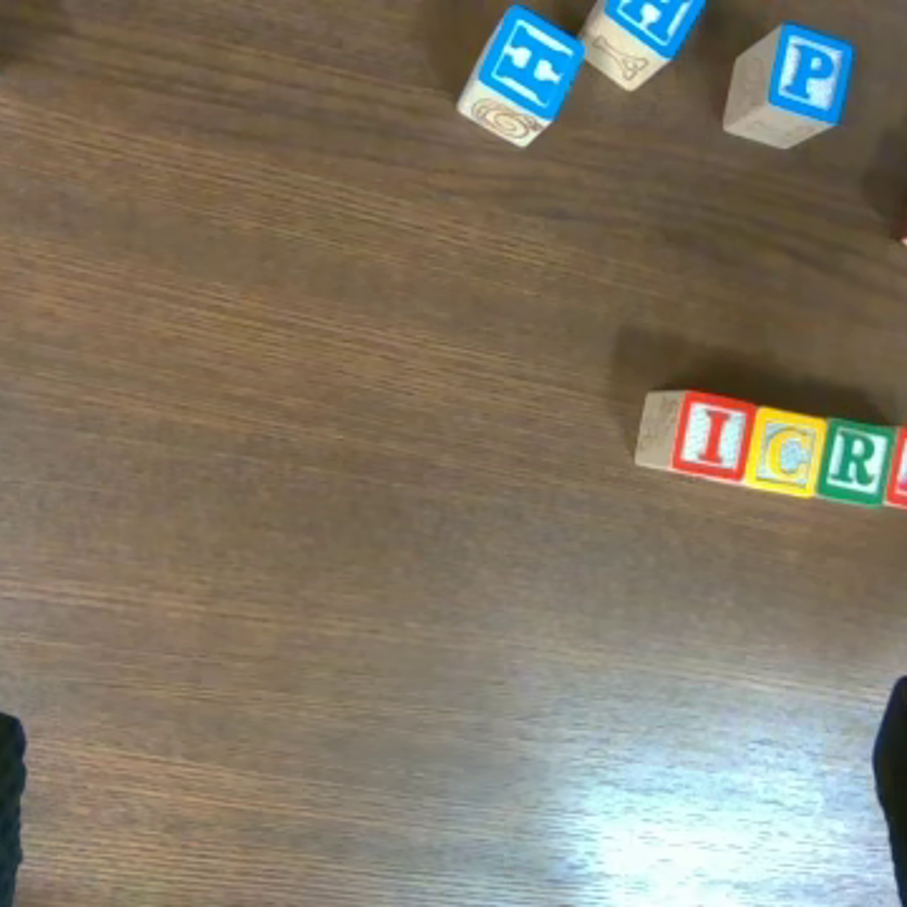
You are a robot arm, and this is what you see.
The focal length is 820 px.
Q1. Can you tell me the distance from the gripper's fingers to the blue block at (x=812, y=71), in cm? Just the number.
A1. 30.2

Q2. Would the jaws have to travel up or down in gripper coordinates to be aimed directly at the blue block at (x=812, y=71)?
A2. up

